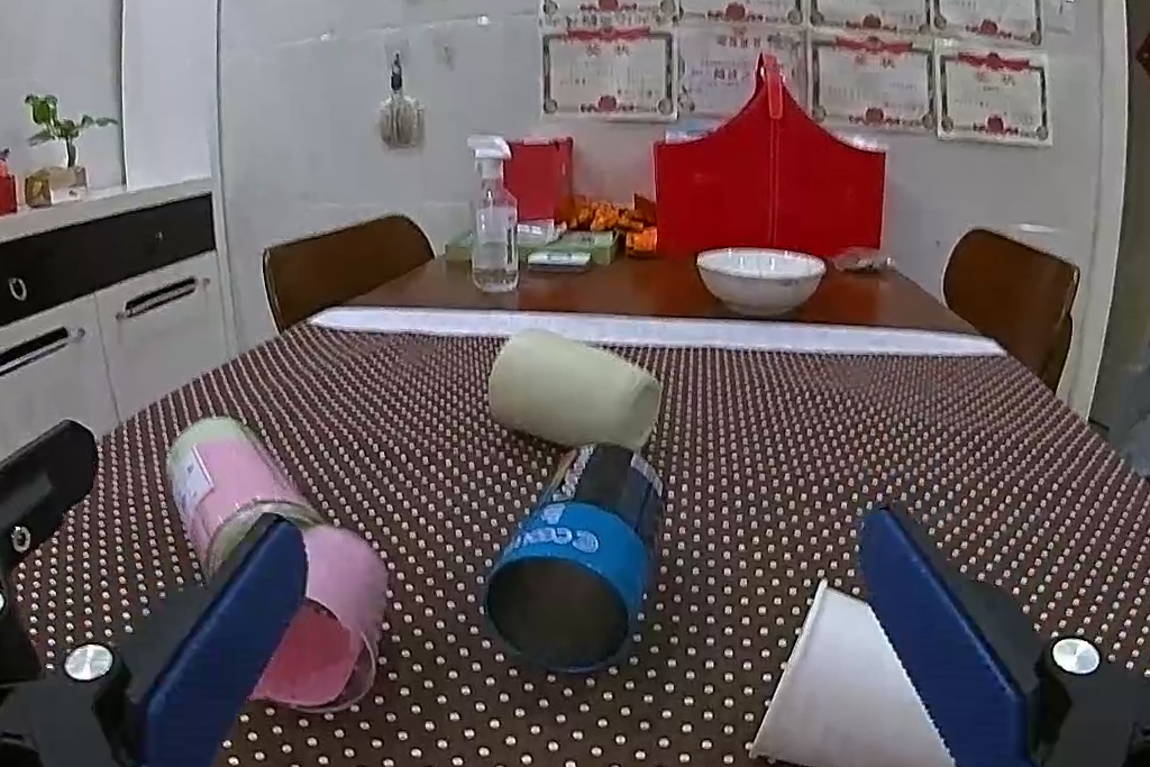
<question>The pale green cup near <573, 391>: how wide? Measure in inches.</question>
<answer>2.9 inches.</answer>
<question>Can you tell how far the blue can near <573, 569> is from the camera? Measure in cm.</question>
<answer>27.1 centimeters.</answer>
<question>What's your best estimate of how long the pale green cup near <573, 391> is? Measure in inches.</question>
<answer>4.8 inches.</answer>
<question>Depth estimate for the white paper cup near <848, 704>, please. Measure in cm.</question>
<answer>19.3 centimeters.</answer>
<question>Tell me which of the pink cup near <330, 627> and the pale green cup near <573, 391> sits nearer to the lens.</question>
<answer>The pink cup.</answer>
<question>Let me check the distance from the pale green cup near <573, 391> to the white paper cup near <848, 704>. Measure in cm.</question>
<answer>30.4 centimeters.</answer>
